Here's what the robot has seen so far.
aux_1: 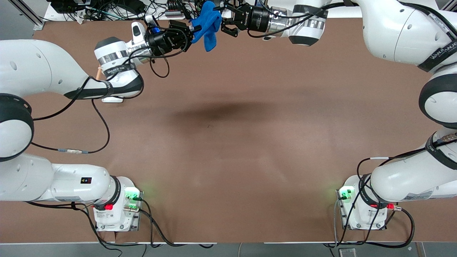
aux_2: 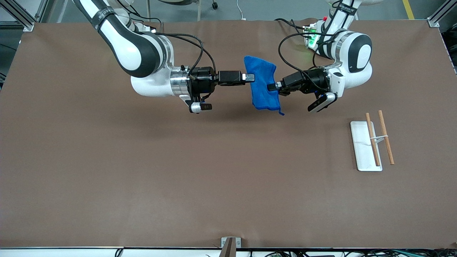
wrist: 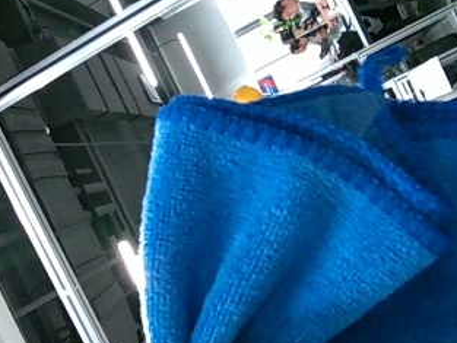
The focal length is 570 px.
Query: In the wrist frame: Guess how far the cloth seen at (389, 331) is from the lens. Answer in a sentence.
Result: Measured from the camera, the cloth seen at (389, 331) is 134mm away.
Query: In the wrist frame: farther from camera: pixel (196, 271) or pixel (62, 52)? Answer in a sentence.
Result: As for pixel (196, 271) and pixel (62, 52), the farther away is pixel (62, 52).
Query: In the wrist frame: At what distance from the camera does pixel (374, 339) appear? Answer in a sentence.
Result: Pixel (374, 339) sits 134mm from the camera.
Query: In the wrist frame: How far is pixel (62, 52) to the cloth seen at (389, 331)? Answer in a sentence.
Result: Measured point to point, pixel (62, 52) and the cloth seen at (389, 331) are 1257mm apart.
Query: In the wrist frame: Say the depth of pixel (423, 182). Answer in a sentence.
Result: Pixel (423, 182) is at a depth of 136mm.
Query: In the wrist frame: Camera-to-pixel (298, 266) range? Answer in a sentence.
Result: The z-distance from the camera to pixel (298, 266) is 126mm.
